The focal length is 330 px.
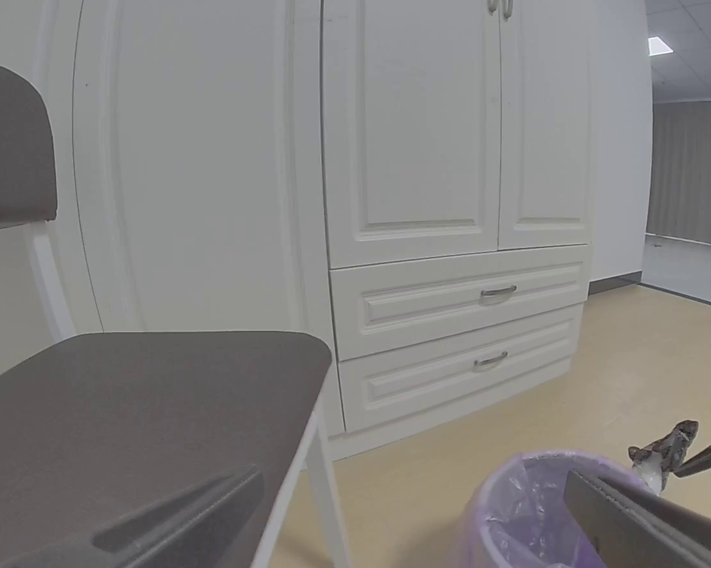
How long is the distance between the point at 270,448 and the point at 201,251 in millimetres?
427

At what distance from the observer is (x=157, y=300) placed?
51.8 cm

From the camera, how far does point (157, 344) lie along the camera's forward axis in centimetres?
33.4

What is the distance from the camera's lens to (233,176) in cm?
51.9

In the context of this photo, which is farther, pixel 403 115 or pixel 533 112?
pixel 533 112

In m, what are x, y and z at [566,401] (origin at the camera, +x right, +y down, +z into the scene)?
(0.614, 0.346, 0.817)

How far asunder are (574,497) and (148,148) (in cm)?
61.2

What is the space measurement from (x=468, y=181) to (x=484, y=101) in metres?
0.182

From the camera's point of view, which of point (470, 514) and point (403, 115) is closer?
point (470, 514)

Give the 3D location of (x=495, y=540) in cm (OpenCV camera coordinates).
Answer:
(13.7, 26.7, 26.6)

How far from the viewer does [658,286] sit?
6.133 ft

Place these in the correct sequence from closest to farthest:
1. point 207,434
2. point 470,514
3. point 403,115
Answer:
point 207,434 → point 470,514 → point 403,115

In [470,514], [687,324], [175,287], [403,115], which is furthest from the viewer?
[687,324]

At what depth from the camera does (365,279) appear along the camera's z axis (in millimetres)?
632

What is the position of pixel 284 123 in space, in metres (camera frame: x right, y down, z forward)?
(-0.121, -0.263, 0.524)

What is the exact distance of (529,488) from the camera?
0.346 meters

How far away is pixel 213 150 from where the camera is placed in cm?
49.8

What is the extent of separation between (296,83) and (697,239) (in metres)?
6.734

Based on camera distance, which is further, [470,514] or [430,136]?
[430,136]

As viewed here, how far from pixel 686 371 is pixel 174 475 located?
148.7cm

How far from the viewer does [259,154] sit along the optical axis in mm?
523

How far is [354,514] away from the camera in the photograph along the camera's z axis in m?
0.561

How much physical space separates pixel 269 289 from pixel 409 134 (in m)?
0.382
